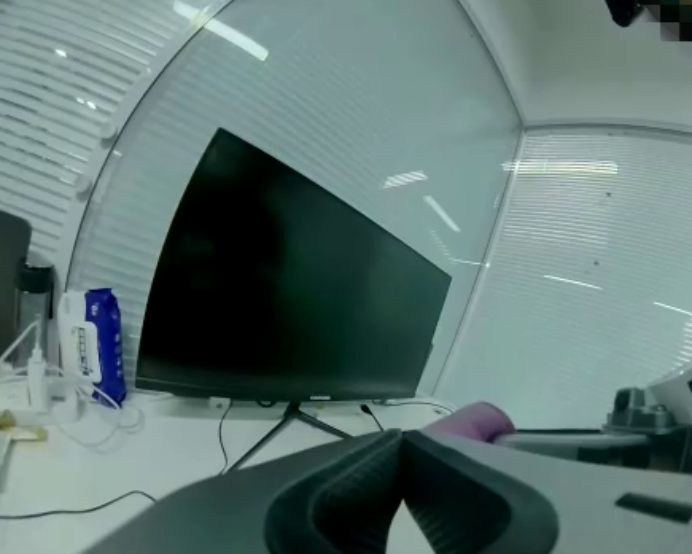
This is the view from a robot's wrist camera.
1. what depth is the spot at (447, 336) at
38.8in or so.
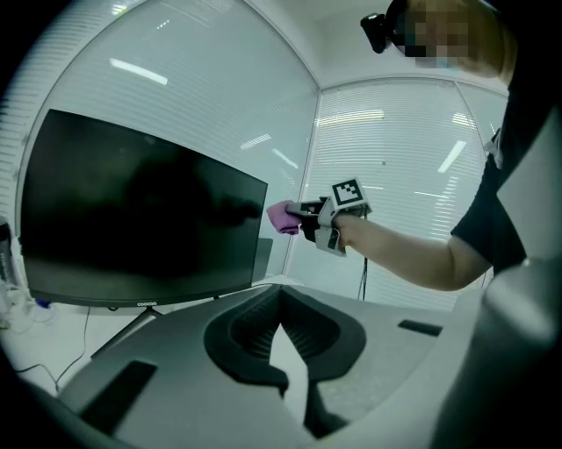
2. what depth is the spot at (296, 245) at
35.8in or so.
